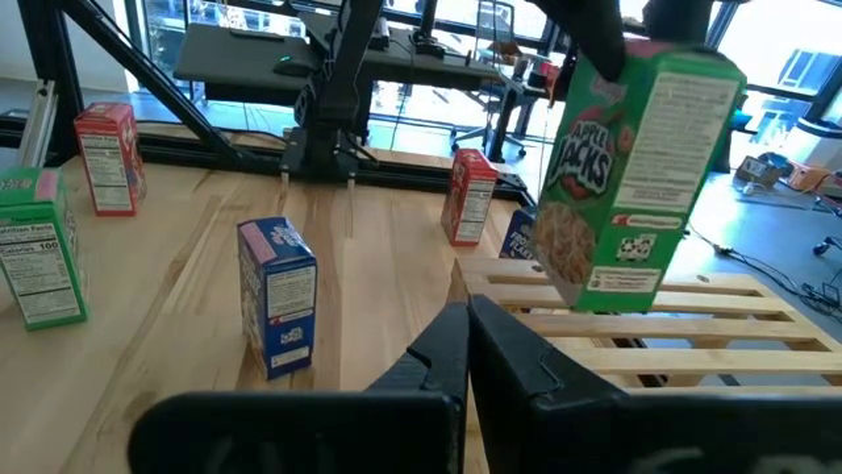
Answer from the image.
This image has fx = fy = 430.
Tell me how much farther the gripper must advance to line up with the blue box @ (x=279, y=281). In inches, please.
7.7 inches
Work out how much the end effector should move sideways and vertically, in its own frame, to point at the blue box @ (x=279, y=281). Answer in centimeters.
left 12.5 centimeters, then down 8.9 centimeters
